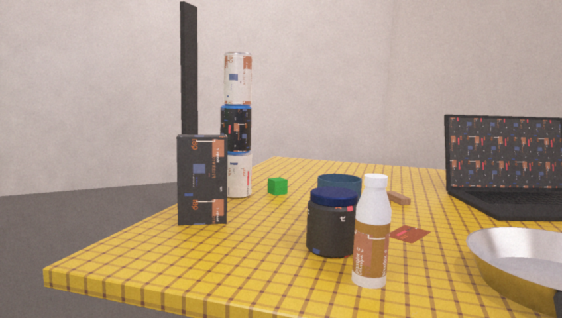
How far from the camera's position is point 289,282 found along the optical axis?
0.531 m

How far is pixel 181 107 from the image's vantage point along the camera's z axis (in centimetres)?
262.1

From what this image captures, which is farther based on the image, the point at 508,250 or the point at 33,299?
the point at 33,299

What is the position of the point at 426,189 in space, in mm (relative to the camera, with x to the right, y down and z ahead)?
(405, 86, 1088)

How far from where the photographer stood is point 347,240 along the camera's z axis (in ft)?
1.988

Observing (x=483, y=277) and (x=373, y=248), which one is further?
(x=483, y=277)

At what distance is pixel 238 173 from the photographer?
92.2 centimetres

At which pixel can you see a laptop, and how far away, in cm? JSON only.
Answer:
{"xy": [505, 165], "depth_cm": 106.1}

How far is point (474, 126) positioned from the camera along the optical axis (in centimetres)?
106.6

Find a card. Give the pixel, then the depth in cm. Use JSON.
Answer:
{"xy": [408, 234], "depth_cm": 73.0}

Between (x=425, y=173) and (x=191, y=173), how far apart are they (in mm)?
887

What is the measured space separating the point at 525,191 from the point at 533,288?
692 mm

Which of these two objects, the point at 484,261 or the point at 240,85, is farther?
the point at 240,85

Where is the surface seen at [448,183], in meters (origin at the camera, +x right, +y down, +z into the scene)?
(0.447, 0.066, 1.045)

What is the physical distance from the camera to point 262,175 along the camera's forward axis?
1.213 metres

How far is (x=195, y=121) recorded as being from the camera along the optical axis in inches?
108.44

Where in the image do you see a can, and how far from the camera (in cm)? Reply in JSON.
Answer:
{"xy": [239, 175], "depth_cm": 92.3}

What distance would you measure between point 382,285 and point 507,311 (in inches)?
5.86

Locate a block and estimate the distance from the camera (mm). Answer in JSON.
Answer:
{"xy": [277, 186], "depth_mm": 974}

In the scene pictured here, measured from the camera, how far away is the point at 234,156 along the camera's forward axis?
914mm

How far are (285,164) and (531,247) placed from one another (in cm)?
87.1
